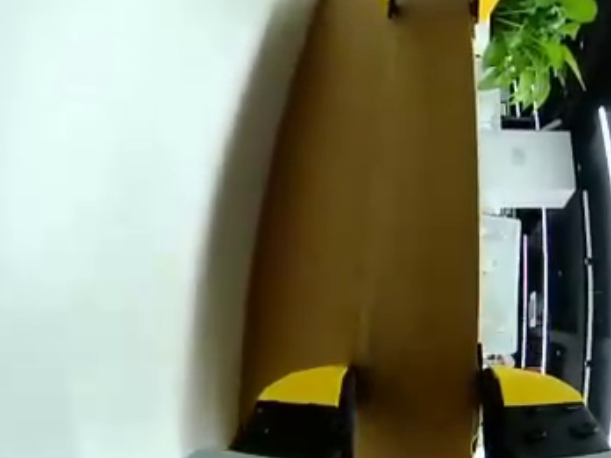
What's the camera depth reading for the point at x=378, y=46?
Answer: Approx. 6.5 in.
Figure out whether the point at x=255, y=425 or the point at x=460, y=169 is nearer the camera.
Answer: The point at x=255, y=425.
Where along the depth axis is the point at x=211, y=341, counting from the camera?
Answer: Approx. 5.5 in.
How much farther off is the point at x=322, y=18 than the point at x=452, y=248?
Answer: Approx. 3.0 in.
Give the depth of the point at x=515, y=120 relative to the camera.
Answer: Approx. 198.7 in.
